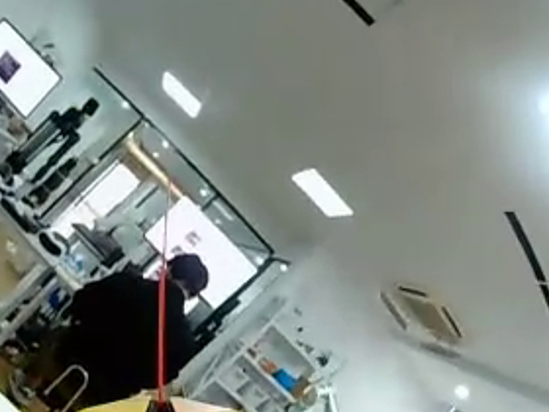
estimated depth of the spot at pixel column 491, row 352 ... 344.0 centimeters
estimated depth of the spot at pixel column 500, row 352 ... 327.7 centimeters
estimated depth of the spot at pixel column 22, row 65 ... 206.1 centimeters
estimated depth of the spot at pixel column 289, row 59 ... 272.8 centimeters
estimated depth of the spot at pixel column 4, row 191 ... 175.7 centimeters
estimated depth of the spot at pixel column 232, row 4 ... 262.1 centimeters
